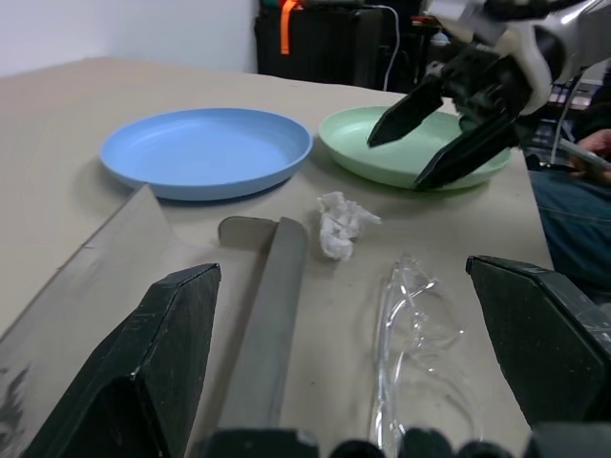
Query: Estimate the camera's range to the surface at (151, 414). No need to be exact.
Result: About 6 cm
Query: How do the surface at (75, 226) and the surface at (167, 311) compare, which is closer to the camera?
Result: The surface at (167, 311)
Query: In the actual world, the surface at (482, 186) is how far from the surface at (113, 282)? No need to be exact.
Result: About 27 cm
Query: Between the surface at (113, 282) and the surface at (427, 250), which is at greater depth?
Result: The surface at (427, 250)
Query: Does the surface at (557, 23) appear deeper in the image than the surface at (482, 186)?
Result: No
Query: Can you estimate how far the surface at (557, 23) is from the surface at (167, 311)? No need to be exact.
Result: About 28 cm
